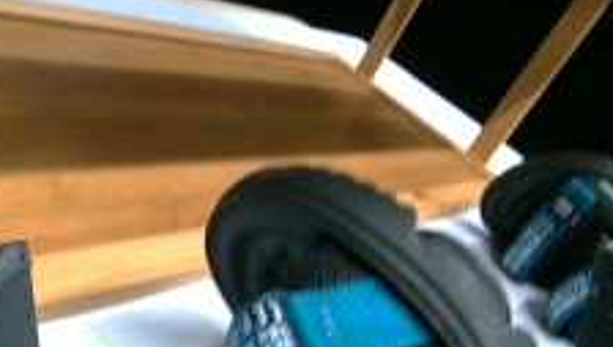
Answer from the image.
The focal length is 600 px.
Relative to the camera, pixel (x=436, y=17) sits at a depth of 59 inches.
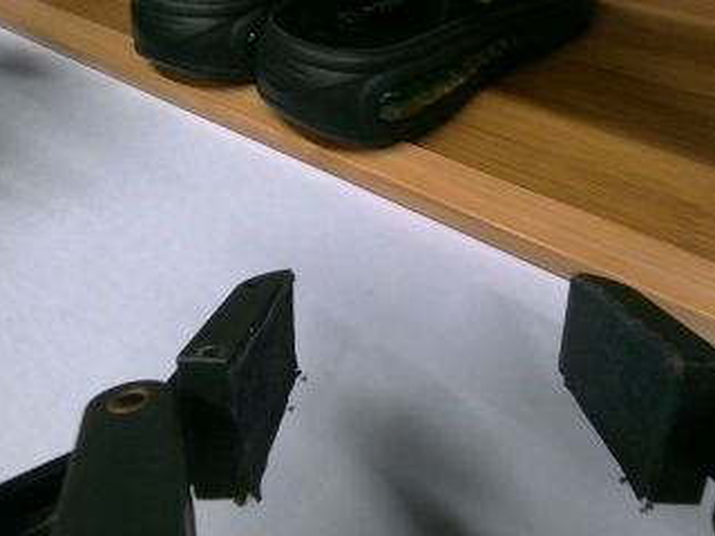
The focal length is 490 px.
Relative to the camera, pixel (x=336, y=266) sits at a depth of 6 inches.
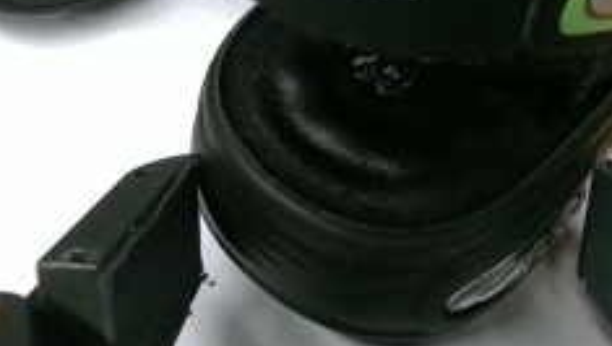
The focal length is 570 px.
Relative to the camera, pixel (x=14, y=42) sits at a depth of 6 inches.
